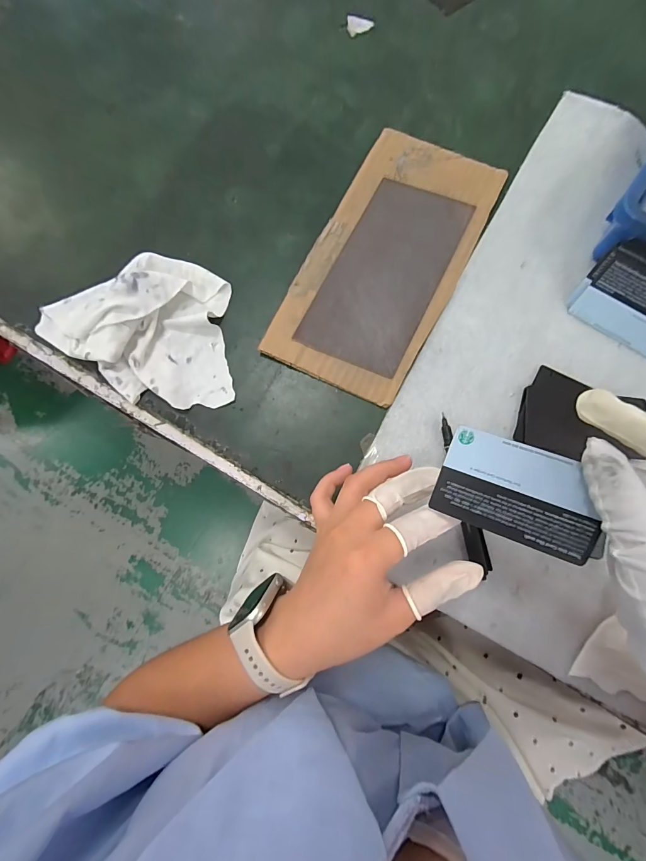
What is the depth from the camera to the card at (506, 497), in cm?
20.3
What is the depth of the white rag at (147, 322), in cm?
32.4
